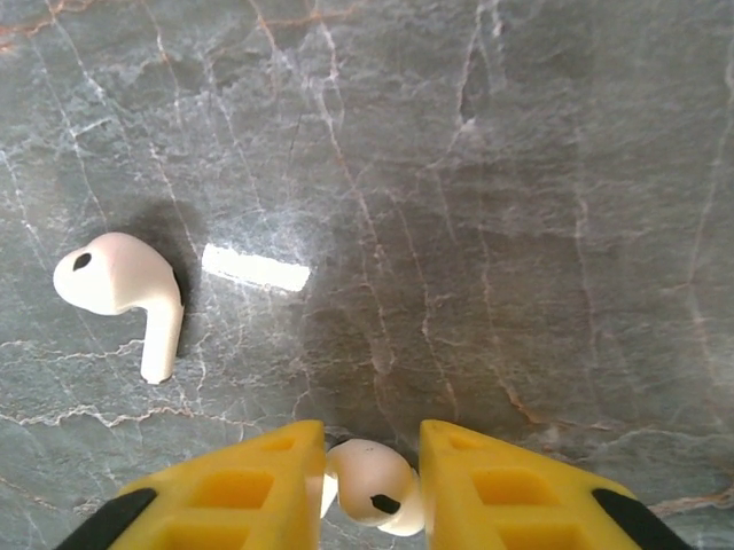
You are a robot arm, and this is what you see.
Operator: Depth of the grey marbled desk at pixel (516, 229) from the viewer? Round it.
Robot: About 7 cm.
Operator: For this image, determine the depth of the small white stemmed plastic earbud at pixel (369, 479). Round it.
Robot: About 8 cm.
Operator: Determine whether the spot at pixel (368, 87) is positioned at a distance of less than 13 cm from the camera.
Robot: Yep.
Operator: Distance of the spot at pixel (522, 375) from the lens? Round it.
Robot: About 8 cm.
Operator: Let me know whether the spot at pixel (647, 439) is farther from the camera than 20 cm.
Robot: Nope.
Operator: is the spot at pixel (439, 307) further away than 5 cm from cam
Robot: Yep.
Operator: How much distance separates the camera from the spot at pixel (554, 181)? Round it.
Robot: About 7 cm.
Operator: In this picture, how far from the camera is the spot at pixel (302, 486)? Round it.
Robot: About 7 cm.
